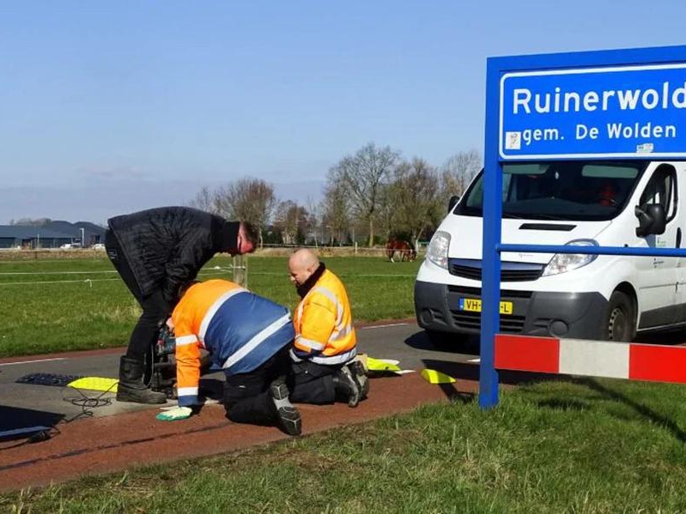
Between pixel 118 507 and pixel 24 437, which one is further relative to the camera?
pixel 24 437

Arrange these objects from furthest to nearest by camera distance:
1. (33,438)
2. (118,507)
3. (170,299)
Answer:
1. (170,299)
2. (33,438)
3. (118,507)

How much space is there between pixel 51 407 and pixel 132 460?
2159 mm

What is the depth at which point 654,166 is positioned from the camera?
38.5 feet

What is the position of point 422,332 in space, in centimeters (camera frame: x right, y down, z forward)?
(115, 109, 1494)

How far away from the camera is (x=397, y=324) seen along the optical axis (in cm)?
1681

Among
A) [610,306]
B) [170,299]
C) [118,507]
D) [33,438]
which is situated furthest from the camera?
[610,306]

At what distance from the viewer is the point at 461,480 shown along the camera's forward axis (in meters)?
5.54

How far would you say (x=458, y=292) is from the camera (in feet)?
37.0

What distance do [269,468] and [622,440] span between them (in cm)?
241

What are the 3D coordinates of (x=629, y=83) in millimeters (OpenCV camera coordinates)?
(1861, -1125, 6742)

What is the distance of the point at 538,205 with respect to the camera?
11389 millimetres

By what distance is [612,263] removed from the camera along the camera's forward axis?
425 inches

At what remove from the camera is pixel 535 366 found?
7.19 meters

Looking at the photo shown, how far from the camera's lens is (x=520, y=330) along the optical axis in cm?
1069

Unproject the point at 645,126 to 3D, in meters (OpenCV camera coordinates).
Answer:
(1.94, -0.84, 6.65)

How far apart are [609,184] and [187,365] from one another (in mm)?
5819

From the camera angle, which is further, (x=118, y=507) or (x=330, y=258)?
(x=330, y=258)

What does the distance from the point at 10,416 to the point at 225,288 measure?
1867 millimetres

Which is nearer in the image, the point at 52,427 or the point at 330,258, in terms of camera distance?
the point at 52,427

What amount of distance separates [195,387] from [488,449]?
2.37 m

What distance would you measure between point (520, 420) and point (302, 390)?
6.07ft

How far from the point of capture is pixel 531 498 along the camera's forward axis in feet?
17.6
